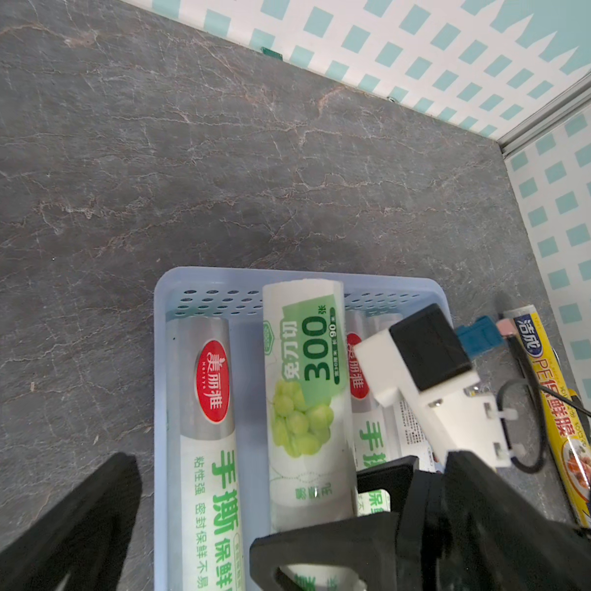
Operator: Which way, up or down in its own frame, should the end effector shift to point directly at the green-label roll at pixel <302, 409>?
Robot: down
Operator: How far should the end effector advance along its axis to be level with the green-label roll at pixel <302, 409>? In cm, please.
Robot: 5.5
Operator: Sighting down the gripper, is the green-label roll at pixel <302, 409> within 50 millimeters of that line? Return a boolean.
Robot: true
